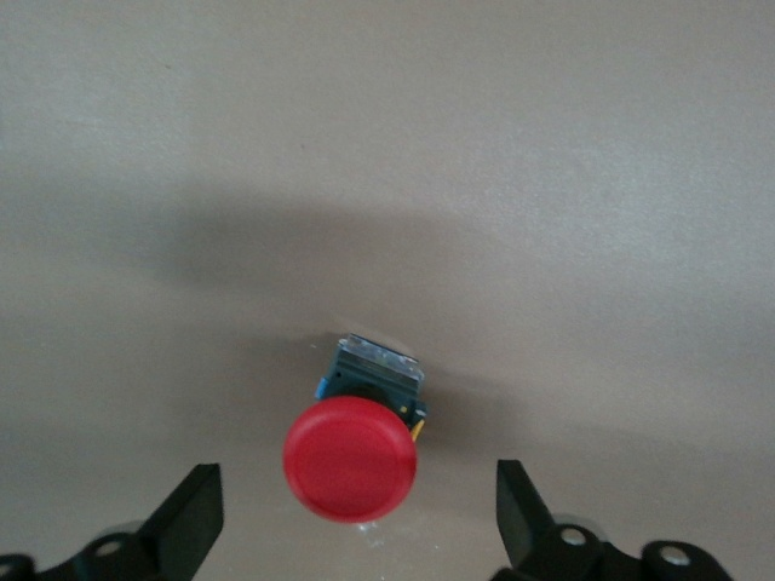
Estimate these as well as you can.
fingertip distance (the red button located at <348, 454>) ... 25 mm.
